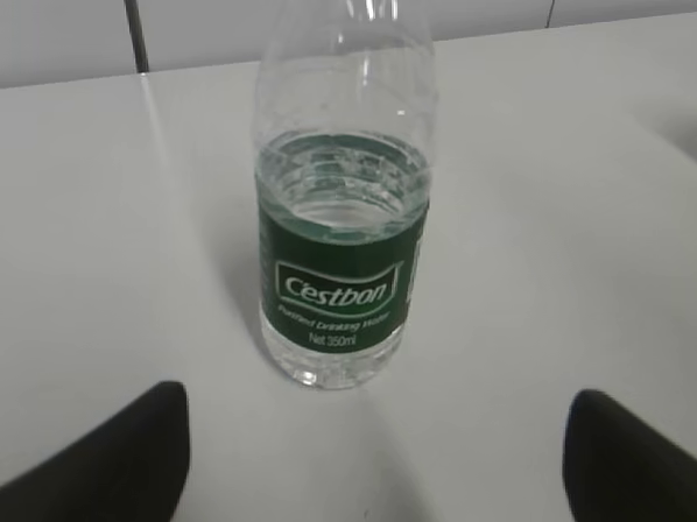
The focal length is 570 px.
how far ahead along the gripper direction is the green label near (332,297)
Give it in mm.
I'd say 68 mm.

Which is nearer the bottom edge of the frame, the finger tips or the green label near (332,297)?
The finger tips are closer to the bottom edge than the green label near (332,297).

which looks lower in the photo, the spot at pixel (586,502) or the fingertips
In the photo, the spot at pixel (586,502) appears lower than the fingertips.

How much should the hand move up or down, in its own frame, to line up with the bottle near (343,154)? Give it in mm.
Move the gripper 41 mm up.

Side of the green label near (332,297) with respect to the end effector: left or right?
Left.

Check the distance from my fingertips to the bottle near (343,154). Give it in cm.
Around 9.8 cm to the bottle near (343,154).

